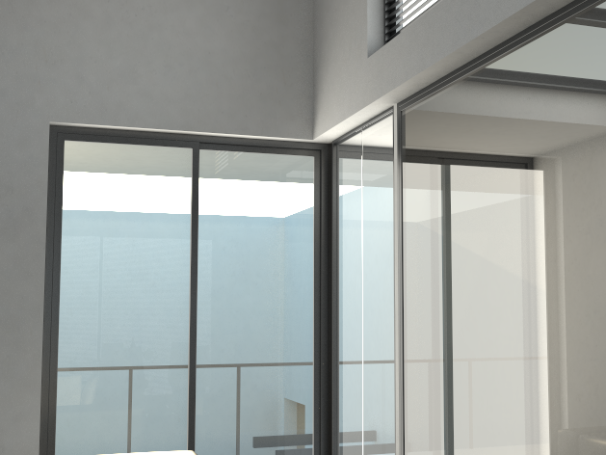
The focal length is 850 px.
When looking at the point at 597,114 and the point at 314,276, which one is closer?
the point at 597,114

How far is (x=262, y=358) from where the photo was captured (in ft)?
20.5

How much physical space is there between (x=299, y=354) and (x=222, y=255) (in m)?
0.92

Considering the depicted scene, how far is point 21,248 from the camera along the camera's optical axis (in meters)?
5.73

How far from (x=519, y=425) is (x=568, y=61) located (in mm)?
1600

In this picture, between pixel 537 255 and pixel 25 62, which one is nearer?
pixel 537 255

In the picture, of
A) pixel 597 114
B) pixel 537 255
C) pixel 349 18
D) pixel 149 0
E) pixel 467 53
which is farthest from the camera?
pixel 149 0

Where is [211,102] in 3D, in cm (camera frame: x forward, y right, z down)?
(618, -65, -89)

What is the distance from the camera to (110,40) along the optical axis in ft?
19.7

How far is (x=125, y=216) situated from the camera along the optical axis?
6.04m

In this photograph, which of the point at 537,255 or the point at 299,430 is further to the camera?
the point at 299,430

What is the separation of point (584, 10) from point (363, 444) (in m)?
3.30

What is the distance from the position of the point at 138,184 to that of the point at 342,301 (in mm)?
1660

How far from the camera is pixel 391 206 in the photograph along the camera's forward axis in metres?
5.29

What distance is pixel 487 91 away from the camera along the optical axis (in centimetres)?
413

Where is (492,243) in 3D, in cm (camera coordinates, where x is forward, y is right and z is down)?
(404, 91, 8)

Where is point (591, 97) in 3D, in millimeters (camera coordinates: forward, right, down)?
(3322, 1139, -513)

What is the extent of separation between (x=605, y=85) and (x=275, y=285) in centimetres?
352

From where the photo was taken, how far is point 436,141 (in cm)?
467

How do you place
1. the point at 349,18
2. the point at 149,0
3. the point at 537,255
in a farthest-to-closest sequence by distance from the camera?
the point at 149,0 > the point at 349,18 > the point at 537,255

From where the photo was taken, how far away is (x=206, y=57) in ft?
20.3

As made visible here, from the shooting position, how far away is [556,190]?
139 inches

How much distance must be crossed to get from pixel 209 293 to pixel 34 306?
1.19 meters
